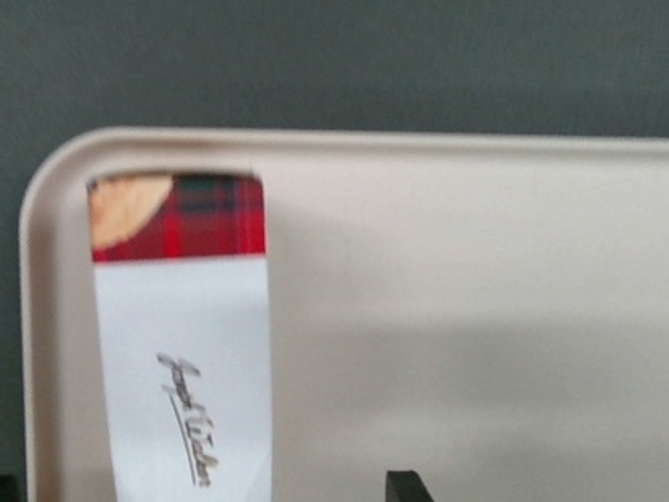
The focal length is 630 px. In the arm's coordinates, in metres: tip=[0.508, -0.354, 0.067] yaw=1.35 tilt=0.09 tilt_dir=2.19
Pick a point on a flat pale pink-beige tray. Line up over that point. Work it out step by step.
Flat pale pink-beige tray: pixel (532, 329)
Where the gripper would land: (198, 475)
Offset right in the picture ≈ 0.119 m
Offset up in the picture ≈ 0.025 m
Picture right, in the arm's axes = (cos(yaw), sin(yaw)) = (cos(1.35), sin(1.35)) = (0.219, 0.976)
Picture up, in the arm's axes = (-sin(yaw), cos(yaw)) = (-0.976, 0.219)
Move = offset right × picture right + offset up × picture up = 0.119 × (0.219, 0.976) + 0.025 × (-0.976, 0.219) = (0.002, 0.122) m
Target = tip + move = (0.508, -0.354) + (0.002, 0.122) = (0.510, -0.232) m
Length of the move = √(0.002² + 0.122²) = 0.122 m
Lined up before the move (within 0.02 m)? 0.122 ≥ 0.02, so no
